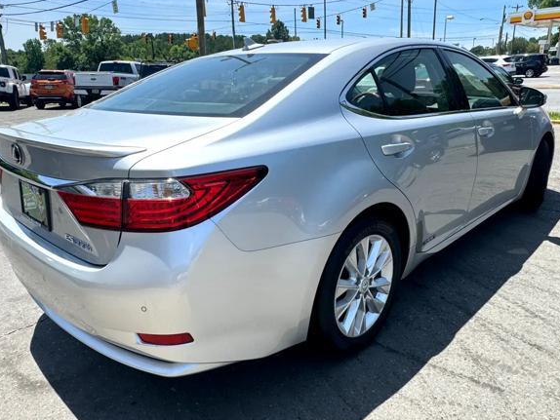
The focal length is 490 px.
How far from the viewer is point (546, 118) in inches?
183

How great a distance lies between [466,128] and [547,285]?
4.15 feet

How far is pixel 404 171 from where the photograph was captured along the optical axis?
101 inches

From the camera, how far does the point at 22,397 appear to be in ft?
7.77

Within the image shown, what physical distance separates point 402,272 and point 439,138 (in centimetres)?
82

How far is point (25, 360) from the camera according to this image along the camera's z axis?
2659 millimetres

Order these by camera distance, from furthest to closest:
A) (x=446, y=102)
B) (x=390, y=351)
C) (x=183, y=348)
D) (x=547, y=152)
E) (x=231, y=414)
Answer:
1. (x=547, y=152)
2. (x=446, y=102)
3. (x=390, y=351)
4. (x=231, y=414)
5. (x=183, y=348)

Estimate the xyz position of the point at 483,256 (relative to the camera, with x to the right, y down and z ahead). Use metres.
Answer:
(1.63, 0.37, 3.86)

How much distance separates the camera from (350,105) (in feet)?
7.96

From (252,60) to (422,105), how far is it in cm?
105

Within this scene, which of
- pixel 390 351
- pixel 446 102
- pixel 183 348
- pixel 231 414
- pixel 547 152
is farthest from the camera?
pixel 547 152

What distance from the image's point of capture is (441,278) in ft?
11.5

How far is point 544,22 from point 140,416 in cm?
6657

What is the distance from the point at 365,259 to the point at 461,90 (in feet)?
5.25

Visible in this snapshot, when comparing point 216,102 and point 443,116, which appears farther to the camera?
point 443,116

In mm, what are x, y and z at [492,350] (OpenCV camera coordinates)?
(1155, 764, 2626)

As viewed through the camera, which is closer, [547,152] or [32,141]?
[32,141]

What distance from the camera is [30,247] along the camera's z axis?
87.4 inches

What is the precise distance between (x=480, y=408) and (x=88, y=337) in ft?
5.84

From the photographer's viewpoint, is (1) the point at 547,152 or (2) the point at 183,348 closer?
(2) the point at 183,348

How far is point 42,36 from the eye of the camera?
117ft

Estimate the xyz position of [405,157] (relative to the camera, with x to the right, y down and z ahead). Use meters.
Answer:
(0.67, -0.28, 2.59)

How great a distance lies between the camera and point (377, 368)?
2.50 meters
